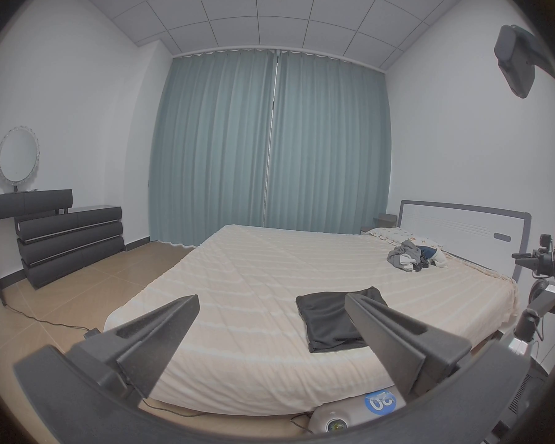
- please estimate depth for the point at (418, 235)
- 138.9 cm.
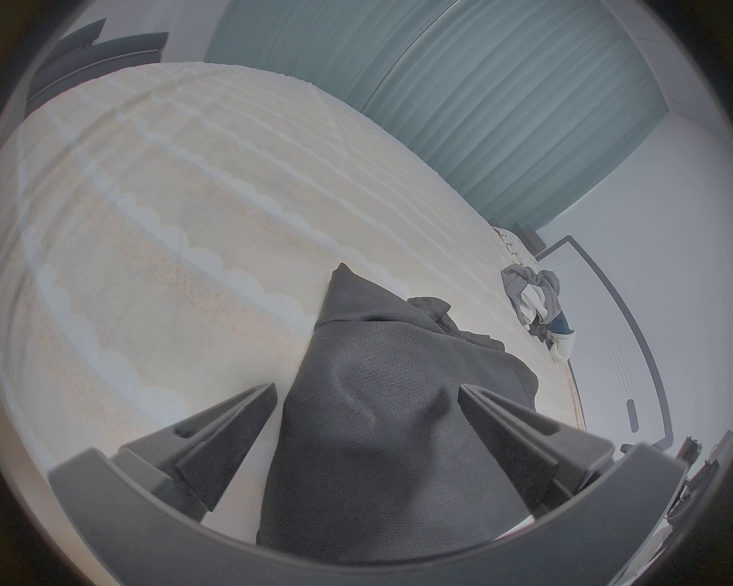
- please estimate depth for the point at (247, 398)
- 6.8 cm.
